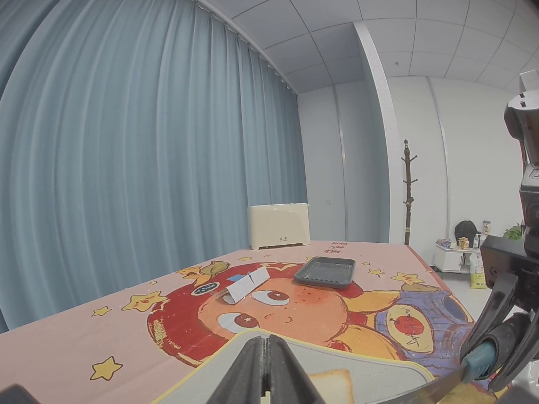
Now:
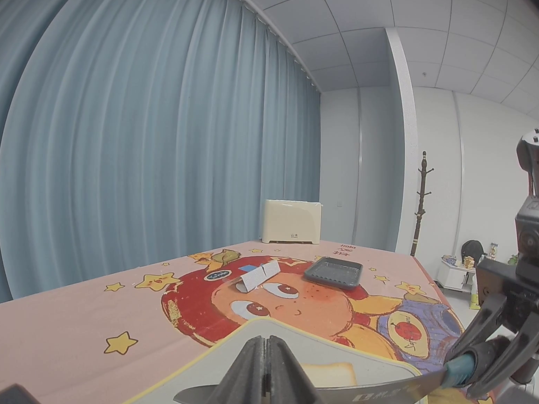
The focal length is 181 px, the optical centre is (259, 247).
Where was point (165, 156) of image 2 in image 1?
[147, 174]
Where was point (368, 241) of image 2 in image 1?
[360, 236]
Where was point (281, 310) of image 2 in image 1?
[271, 319]
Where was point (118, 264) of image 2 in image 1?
[111, 287]
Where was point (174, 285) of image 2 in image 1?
[160, 304]
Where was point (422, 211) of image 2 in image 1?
[410, 199]
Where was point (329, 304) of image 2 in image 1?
[322, 307]
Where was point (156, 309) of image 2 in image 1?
[142, 331]
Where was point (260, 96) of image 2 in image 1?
[237, 104]
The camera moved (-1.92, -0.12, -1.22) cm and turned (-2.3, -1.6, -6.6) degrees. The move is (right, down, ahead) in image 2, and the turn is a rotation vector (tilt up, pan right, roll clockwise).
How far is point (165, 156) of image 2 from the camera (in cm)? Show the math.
In image 1: (147, 174)
Lens distortion: too large to triangulate
Depth by eye ~ 80.8 cm
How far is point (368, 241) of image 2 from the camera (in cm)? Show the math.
In image 1: (360, 236)
Lens distortion: too large to triangulate
Depth by eye ~ 246.4 cm
